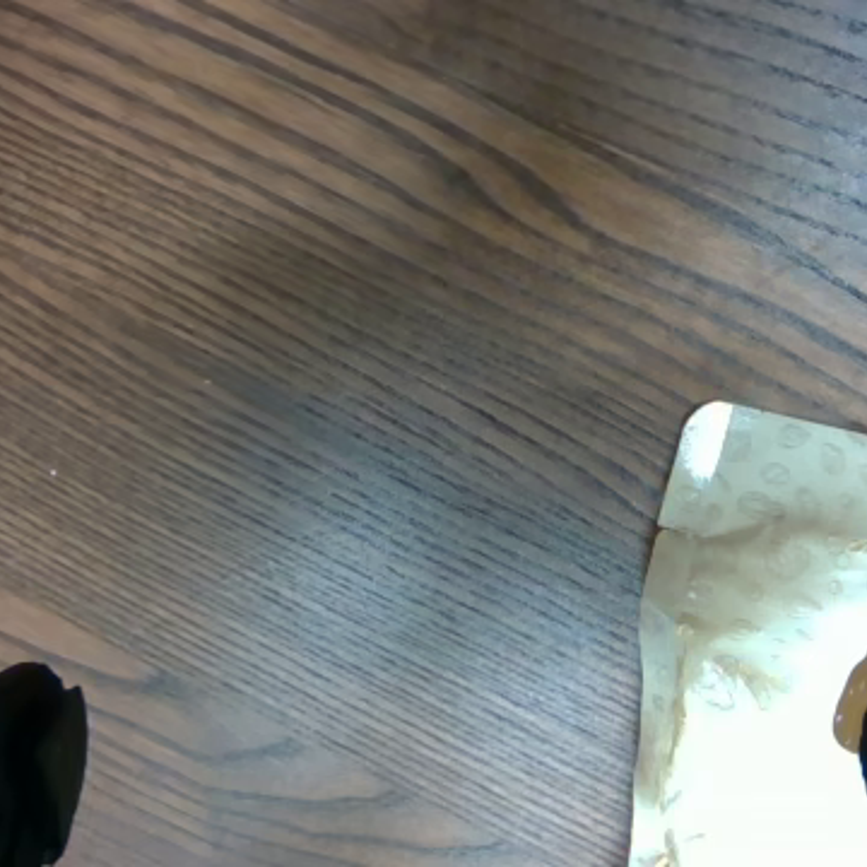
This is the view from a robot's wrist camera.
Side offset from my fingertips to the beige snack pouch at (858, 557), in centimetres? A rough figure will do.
Probably 8 cm right.
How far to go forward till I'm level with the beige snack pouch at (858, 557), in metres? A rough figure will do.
0.06 m.
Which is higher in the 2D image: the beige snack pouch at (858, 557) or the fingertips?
In the 2D image, the beige snack pouch at (858, 557) appears higher than the fingertips.
